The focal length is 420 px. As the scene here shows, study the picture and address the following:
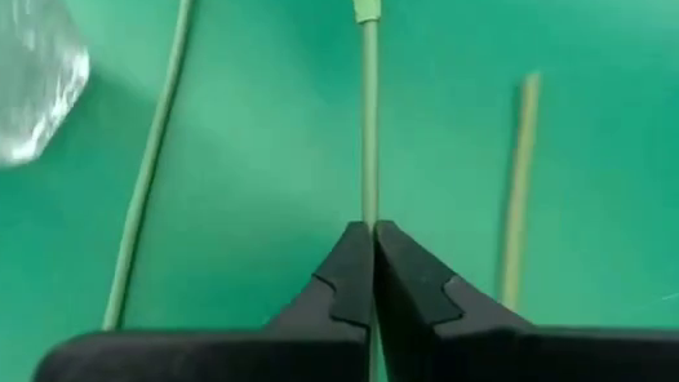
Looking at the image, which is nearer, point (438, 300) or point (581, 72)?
point (438, 300)

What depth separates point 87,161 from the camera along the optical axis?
158 mm

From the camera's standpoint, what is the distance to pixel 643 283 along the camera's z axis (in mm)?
167

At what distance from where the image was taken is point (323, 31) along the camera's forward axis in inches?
6.77

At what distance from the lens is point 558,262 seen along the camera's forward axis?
16.6 cm

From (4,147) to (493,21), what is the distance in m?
0.196

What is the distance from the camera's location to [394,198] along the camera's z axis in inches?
6.45

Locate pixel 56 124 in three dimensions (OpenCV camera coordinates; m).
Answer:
(-0.107, -0.025, 0.154)

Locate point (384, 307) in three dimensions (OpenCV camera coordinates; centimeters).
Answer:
(1.0, 2.5, 9.3)

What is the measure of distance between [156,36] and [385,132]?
10.1 cm

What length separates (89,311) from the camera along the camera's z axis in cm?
15.0

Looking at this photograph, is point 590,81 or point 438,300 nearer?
point 438,300

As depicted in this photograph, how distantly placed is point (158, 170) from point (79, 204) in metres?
0.031

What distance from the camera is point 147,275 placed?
0.502 feet

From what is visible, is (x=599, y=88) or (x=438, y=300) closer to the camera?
(x=438, y=300)

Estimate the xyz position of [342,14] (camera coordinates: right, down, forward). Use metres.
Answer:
(0.001, -0.074, 0.173)

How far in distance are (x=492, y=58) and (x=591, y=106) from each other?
0.046 m

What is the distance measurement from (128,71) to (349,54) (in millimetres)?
89

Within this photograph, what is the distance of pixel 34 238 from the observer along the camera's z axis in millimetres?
152

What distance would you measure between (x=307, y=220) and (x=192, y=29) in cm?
9.2

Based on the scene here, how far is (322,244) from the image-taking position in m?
0.159
